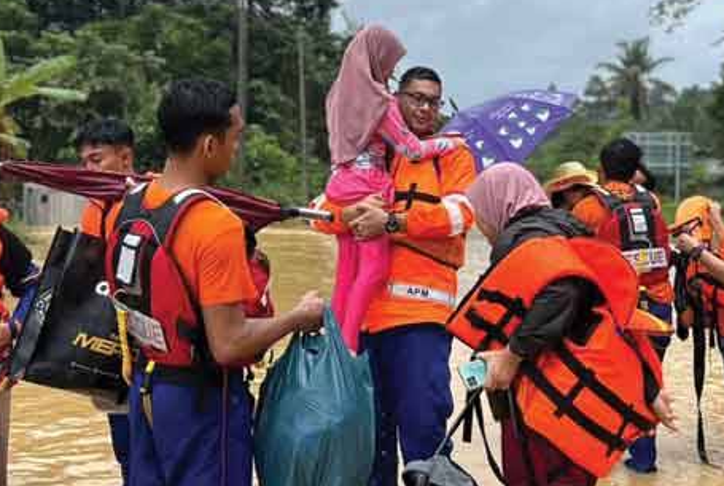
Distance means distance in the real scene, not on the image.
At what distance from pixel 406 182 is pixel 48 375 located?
1712 mm

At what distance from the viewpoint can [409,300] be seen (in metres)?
5.16

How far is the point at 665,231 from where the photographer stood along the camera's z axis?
659 centimetres

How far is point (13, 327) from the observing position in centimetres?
561

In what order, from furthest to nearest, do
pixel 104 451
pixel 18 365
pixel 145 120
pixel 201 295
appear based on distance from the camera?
pixel 145 120 → pixel 104 451 → pixel 18 365 → pixel 201 295

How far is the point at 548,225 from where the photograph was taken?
13.3 feet

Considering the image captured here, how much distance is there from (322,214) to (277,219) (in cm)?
86

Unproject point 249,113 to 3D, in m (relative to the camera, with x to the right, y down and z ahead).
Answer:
(-4.39, -5.03, 46.67)

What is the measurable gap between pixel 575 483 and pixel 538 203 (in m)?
0.97

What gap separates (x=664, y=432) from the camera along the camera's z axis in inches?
307

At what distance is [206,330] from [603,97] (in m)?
77.2

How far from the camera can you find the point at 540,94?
6595 millimetres

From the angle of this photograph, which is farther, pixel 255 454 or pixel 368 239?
pixel 368 239

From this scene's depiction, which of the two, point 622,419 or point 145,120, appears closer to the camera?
point 622,419

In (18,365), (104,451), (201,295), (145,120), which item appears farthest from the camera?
(145,120)

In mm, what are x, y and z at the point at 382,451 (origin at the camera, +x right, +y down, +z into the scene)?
(99, 980, 5676)

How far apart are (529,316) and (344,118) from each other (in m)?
1.68

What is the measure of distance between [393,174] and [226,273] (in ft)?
6.58

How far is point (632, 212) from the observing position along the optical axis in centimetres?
638

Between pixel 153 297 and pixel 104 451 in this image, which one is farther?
pixel 104 451

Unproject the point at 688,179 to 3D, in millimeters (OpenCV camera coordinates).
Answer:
(16474, -3218, 60081)

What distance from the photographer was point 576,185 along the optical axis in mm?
4836

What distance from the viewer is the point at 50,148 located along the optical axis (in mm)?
36367
